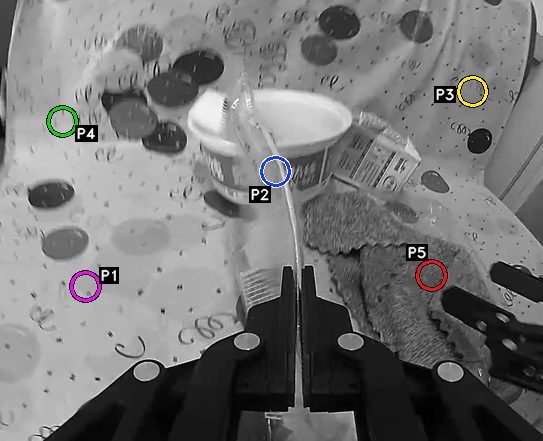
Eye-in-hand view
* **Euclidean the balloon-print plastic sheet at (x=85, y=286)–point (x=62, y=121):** 199 millimeters
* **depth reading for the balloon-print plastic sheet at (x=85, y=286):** 196 millimeters
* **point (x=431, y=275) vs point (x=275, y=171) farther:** point (x=431, y=275)
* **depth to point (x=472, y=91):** 360 millimeters
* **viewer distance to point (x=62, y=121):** 283 millimeters
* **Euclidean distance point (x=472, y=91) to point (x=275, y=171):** 385 millimeters
